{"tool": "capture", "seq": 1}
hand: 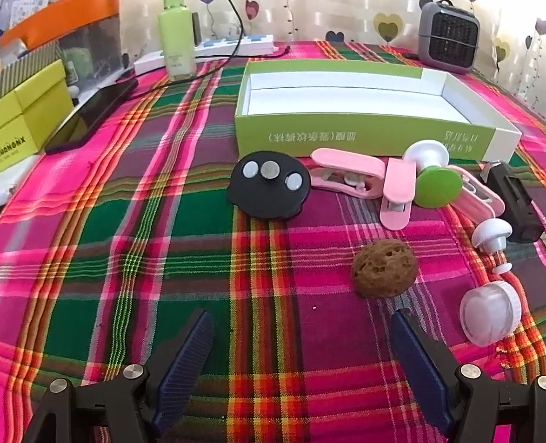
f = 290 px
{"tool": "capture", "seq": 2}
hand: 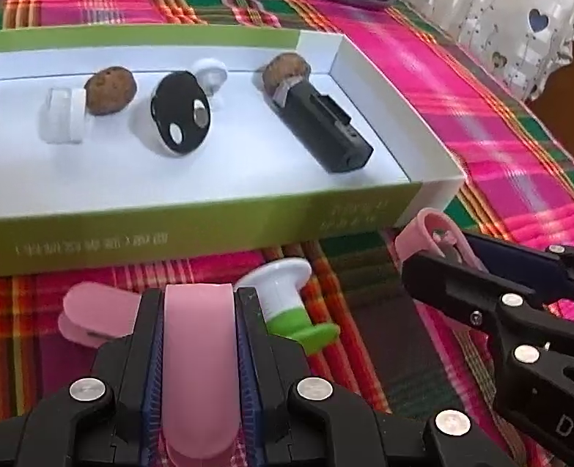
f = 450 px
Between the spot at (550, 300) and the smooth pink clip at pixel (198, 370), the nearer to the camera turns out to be the smooth pink clip at pixel (198, 370).
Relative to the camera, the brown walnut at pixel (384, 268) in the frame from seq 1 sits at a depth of 4.3 inches.
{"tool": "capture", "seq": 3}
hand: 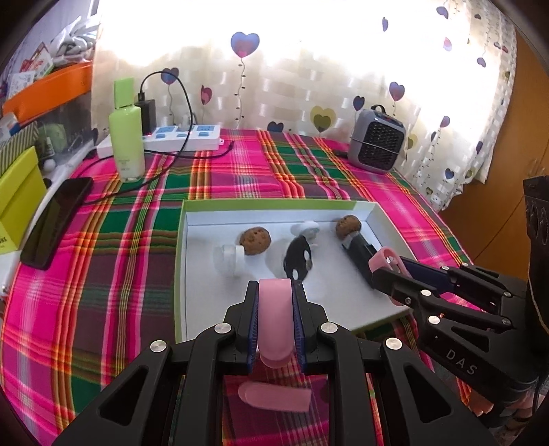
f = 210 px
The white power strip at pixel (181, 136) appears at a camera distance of 12.7 inches.
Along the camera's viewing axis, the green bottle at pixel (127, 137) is 8.2 inches out.
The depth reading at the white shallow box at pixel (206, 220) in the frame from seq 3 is 8.5 inches.
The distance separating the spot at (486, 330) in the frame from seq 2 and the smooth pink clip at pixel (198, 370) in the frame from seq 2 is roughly 3.5 inches.
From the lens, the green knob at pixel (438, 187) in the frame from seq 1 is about 5.8 inches away.
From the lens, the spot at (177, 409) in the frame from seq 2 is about 3.8 inches away.
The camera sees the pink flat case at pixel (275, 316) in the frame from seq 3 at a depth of 4.0 inches.
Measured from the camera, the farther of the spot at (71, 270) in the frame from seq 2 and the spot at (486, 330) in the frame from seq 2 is the spot at (71, 270) in the frame from seq 2.
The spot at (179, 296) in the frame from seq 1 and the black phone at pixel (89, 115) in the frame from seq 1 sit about 11.8 inches from each other.
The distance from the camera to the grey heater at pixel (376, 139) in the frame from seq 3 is 14.1 inches.
